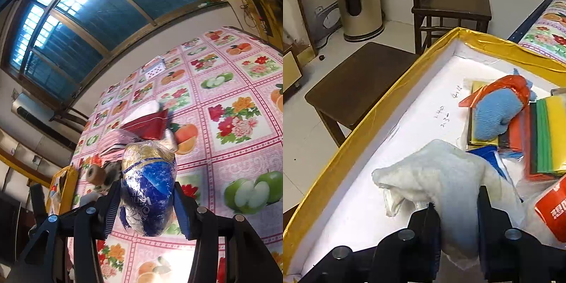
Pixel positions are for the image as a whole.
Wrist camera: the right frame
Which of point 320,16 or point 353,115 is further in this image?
point 320,16

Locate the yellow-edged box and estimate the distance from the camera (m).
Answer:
(384, 117), 0.183 m

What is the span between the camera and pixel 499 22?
132.6 centimetres

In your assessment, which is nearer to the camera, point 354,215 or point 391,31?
point 354,215

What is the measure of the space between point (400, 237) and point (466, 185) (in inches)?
1.63

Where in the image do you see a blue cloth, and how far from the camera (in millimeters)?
[496, 115], 159 millimeters

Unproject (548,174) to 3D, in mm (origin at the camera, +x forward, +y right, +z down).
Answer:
(155, 100, 28)

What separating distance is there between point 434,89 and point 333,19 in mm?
2012

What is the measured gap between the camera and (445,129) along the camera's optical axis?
0.204 m

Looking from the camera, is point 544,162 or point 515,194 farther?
point 544,162

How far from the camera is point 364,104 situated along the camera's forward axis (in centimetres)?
63.3

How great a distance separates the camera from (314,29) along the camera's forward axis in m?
1.579

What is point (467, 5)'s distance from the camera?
1.008 metres

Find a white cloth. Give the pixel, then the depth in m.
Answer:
(445, 177), 0.102 m

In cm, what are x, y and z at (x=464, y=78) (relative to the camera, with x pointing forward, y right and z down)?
(24.4, 4.6, -7.3)

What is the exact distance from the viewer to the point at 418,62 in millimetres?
198

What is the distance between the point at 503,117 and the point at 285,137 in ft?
4.564

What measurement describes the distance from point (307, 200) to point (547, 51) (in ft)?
1.187

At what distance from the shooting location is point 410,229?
0.275 feet

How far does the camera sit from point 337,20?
1.729m
